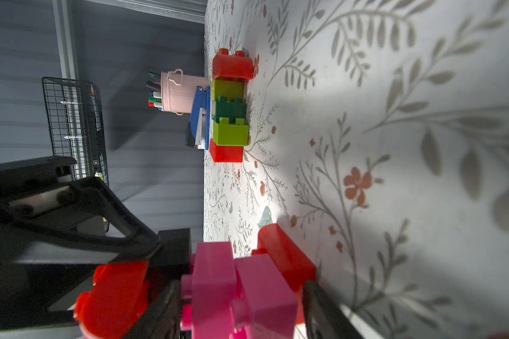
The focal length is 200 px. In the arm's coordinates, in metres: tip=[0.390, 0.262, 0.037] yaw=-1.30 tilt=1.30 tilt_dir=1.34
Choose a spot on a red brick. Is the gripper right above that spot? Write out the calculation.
Red brick: pixel (286, 259)
Where the gripper would land: (247, 292)
Error right in the image ≈ -0.003 m
Error up in the image ≈ 0.011 m
Image right, in the arm's axes = (cos(yaw), sin(yaw)) = (cos(-1.30), sin(-1.30)) = (0.267, -0.964)
Image up, in the arm's axes = (-sin(yaw), cos(yaw)) = (0.964, 0.267)
Move = error right × image right + error up × image up = -0.003 × (0.267, -0.964) + 0.011 × (0.964, 0.267) = (0.010, 0.006) m
New position = tip + move = (0.390, 0.262) + (0.010, 0.006) = (0.400, 0.268) m
Distance to move = √(0.010² + 0.006²) = 0.012 m
Lined up (within 0.02 m)? 0.012 < 0.02, so yes
